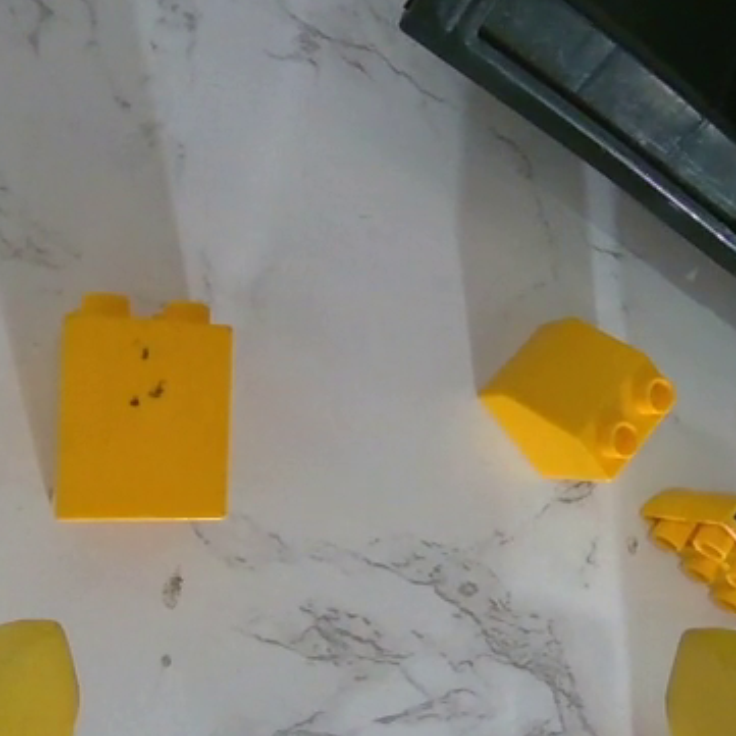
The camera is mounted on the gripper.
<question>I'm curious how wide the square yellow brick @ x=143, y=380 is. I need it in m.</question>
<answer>0.031 m</answer>
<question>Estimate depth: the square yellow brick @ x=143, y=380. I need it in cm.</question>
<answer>15.1 cm</answer>
